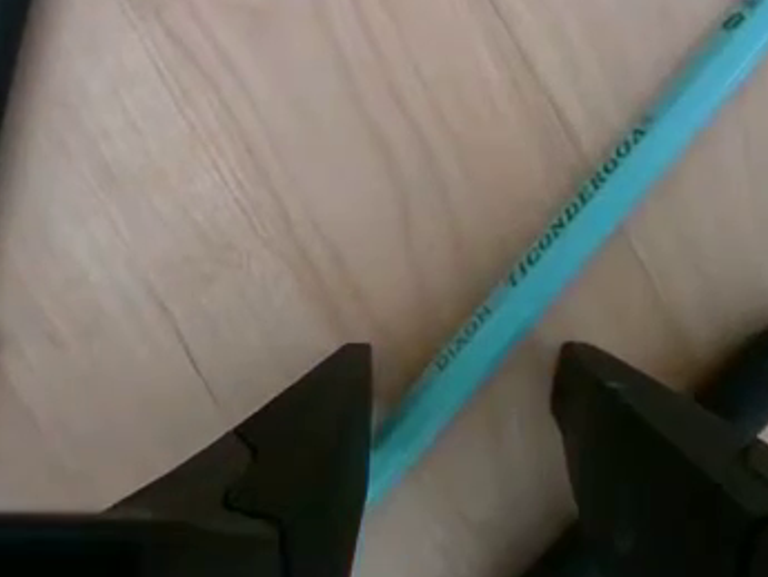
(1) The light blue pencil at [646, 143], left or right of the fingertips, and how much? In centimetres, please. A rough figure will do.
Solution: 2 cm right.
